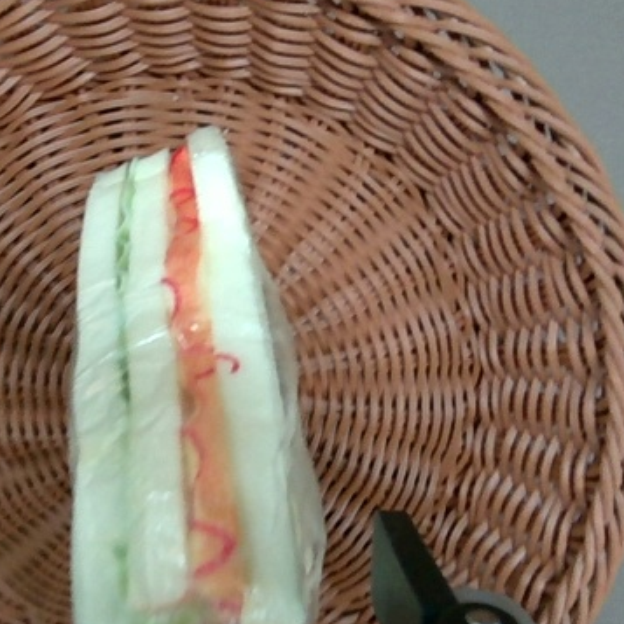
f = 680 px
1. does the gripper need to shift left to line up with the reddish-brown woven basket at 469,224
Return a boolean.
false
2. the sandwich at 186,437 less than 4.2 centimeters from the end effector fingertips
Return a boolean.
true
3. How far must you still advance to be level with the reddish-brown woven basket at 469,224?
approximately 7.9 centimeters
